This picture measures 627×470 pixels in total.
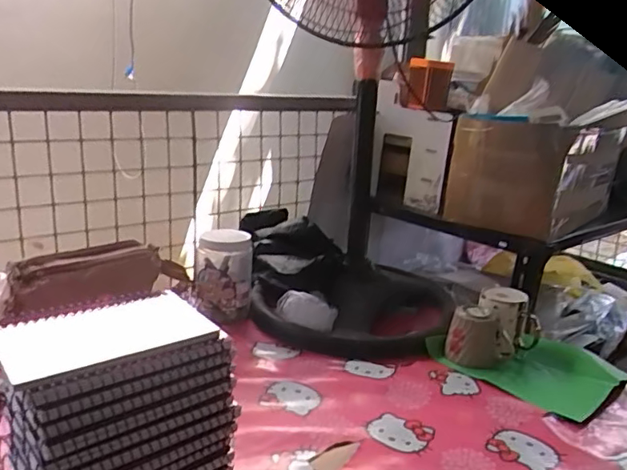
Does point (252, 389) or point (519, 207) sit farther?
point (519, 207)

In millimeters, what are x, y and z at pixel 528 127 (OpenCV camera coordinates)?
(389, -194, 996)

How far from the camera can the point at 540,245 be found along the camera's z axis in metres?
1.014

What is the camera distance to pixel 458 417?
0.745m

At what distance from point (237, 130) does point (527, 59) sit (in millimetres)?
613

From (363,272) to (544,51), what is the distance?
594mm

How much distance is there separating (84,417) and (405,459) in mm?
450

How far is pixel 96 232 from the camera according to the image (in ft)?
3.251

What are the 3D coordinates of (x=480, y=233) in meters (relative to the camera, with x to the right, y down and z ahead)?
(0.325, -0.003, 1.072)

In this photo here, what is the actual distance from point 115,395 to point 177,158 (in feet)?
2.578

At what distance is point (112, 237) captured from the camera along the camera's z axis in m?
1.007

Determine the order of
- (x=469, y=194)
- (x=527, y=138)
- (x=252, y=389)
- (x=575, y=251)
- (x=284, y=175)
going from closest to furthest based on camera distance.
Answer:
1. (x=252, y=389)
2. (x=527, y=138)
3. (x=469, y=194)
4. (x=284, y=175)
5. (x=575, y=251)

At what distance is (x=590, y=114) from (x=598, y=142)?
0.112m

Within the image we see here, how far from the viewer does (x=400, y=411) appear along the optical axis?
74.7 centimetres

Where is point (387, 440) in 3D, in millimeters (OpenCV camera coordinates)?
(94, 260, 693)

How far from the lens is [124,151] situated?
3.297 feet

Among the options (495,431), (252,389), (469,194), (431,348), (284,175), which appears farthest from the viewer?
(284,175)

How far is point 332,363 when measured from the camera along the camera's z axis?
2.839 feet

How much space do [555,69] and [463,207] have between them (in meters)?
0.329

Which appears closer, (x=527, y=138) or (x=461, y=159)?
(x=527, y=138)

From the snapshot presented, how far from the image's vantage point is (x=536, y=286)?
1035 mm

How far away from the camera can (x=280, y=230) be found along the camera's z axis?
110.1cm

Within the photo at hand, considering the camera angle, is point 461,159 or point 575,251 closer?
point 461,159
